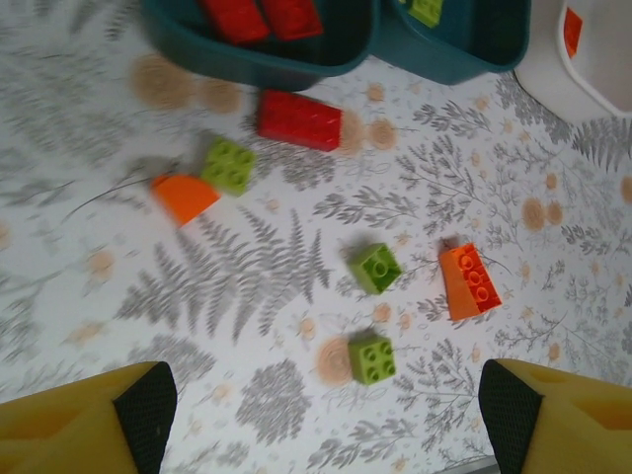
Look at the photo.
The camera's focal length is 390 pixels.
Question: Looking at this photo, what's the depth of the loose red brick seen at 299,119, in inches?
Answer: Somewhere near 11.5 in.

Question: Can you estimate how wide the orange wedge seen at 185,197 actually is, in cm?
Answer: Something like 2.8 cm.

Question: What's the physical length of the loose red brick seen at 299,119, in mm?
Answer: It comes to about 67 mm.

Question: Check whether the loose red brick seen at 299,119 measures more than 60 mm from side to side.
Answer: Nope

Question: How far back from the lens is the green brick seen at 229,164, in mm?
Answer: Maybe 268 mm.

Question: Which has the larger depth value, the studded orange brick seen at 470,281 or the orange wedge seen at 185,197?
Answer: The studded orange brick sits farther back.

